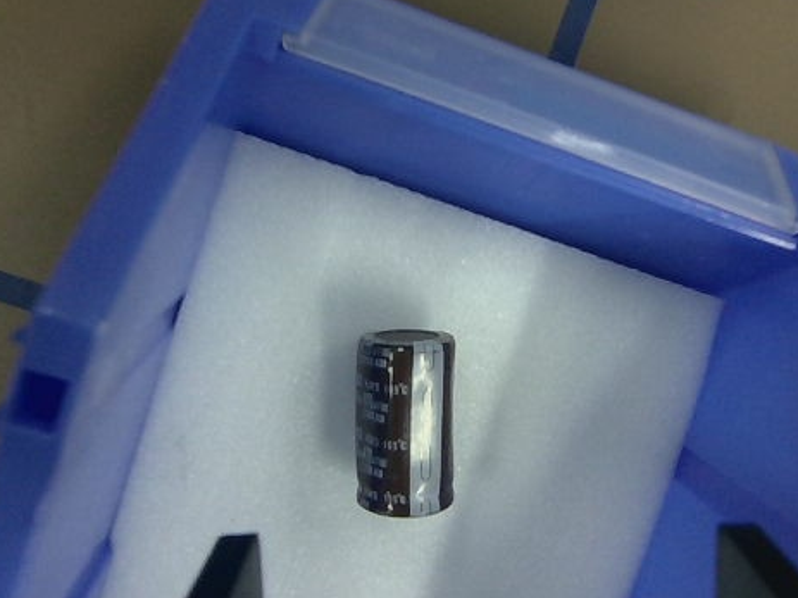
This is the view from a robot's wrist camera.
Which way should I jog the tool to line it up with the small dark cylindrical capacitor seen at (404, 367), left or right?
Left
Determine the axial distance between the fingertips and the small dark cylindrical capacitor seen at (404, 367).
69 mm
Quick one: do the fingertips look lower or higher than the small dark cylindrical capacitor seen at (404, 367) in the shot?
Lower
